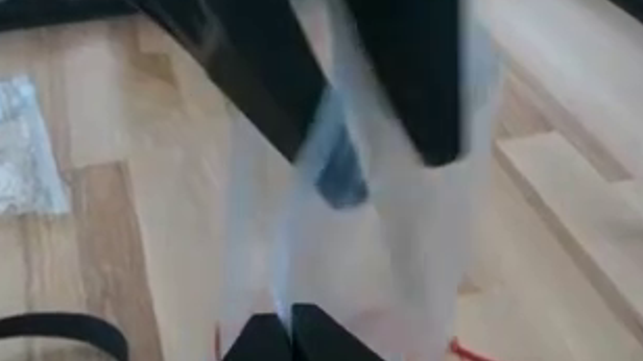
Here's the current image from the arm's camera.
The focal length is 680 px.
closer to camera: pixel [577, 291] or pixel [201, 84]?

Pixel [577, 291] is closest.

closer to camera: pixel [28, 147] or pixel [124, 316]?

Pixel [124, 316] is closest.

closer to camera: pixel [497, 270] or pixel [174, 13]?

Pixel [174, 13] is closest.

How far is pixel [280, 46] from where the picture was taken?

10.9 cm or so.

